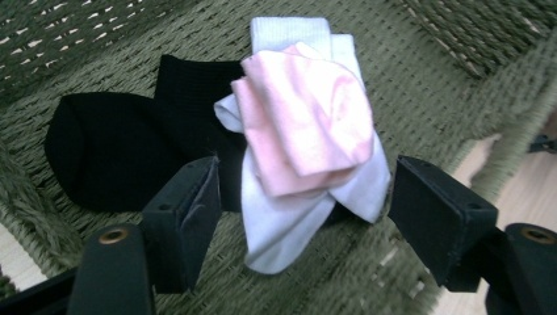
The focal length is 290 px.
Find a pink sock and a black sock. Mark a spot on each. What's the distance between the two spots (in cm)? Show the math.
Pink sock: pixel (305, 114), depth ≈ 17.8 cm
Black sock: pixel (125, 151), depth ≈ 19.0 cm
Difference in the image plane ≈ 12.1 cm
Depth difference = 19.0 − 17.8 = 1.2 cm
Total distance = √(difference in the image plane² + depth difference²) = √(12.1² + 1.2²) = 12.2 cm
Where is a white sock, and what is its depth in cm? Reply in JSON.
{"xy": [289, 230], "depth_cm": 18.8}
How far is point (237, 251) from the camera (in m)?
0.201
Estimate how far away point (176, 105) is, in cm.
21.1
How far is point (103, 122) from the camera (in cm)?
18.8
